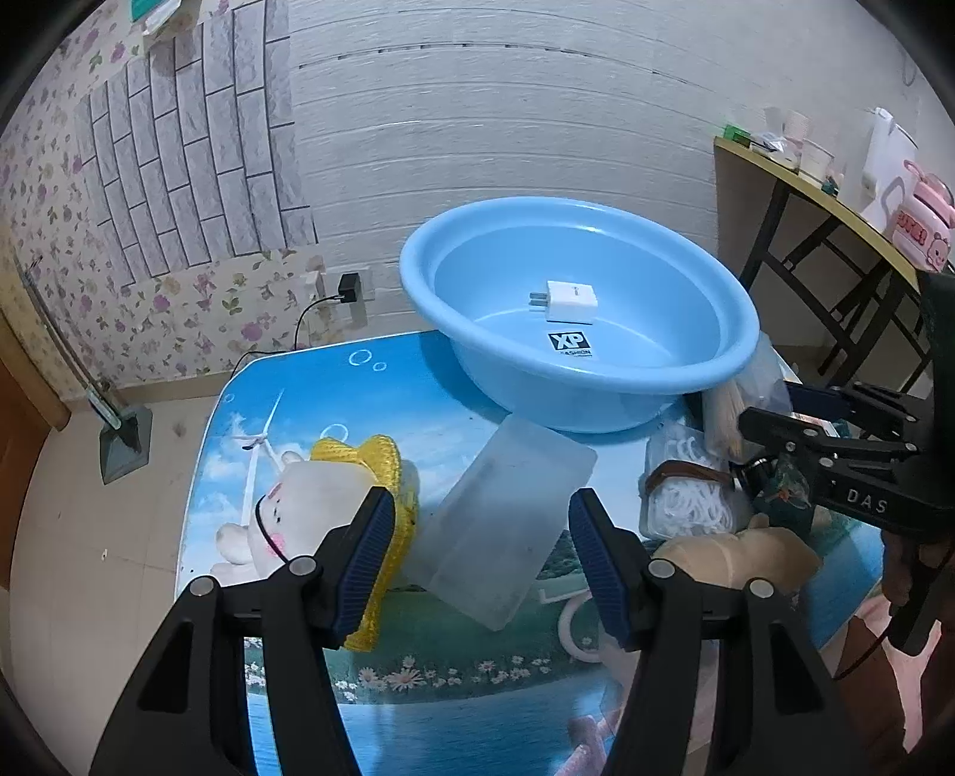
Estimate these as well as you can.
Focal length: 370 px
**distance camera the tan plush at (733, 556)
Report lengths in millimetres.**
132

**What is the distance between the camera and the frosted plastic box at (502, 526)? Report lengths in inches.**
7.9

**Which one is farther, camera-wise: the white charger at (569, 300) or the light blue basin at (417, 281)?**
white charger

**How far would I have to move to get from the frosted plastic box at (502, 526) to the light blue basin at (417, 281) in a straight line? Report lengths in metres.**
0.148

